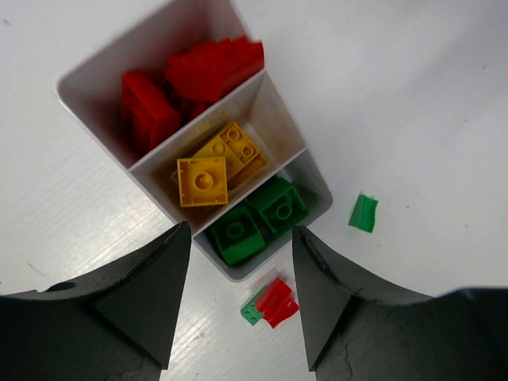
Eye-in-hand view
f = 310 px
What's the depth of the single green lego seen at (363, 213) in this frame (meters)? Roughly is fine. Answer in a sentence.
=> The z-distance from the camera to the single green lego seen at (363, 213) is 0.29 meters.
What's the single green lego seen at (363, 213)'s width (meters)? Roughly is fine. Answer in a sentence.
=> The span of the single green lego seen at (363, 213) from edge to edge is 0.02 meters.
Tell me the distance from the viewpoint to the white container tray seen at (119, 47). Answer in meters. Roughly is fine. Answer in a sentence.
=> From the viewpoint of this photo, the white container tray seen at (119, 47) is 0.15 meters away.
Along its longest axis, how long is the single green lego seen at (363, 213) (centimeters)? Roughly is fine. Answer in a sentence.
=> At full length, the single green lego seen at (363, 213) measures close to 3 centimeters.
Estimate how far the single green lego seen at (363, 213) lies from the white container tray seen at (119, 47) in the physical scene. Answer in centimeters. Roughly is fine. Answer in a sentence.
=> The direct distance between the white container tray seen at (119, 47) and the single green lego seen at (363, 213) works out to 23 centimeters.
